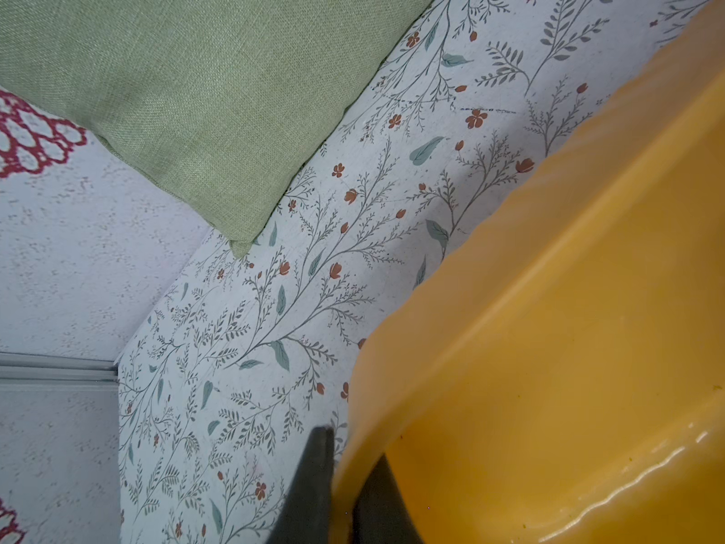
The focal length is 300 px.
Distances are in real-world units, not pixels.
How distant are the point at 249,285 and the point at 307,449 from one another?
0.322 m

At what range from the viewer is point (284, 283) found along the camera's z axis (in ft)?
1.112

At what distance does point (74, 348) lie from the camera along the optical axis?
509 millimetres

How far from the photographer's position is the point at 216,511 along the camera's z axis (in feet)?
0.999

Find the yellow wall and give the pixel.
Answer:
(595, 330)

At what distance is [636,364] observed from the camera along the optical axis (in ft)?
0.469

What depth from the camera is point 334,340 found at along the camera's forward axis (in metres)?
0.280

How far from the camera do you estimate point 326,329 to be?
289mm

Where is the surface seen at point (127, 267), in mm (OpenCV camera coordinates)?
(-371, -7, 466)

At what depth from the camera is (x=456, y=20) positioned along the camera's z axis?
29.6 centimetres

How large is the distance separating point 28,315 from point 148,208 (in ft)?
0.800

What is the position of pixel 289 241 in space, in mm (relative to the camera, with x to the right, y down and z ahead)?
(-87, -33, 354)

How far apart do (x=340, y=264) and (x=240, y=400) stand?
0.589 feet

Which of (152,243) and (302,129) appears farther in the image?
(152,243)

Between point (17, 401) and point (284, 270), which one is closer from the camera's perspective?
point (284, 270)

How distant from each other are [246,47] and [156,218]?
0.299 meters

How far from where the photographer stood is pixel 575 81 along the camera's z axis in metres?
0.220
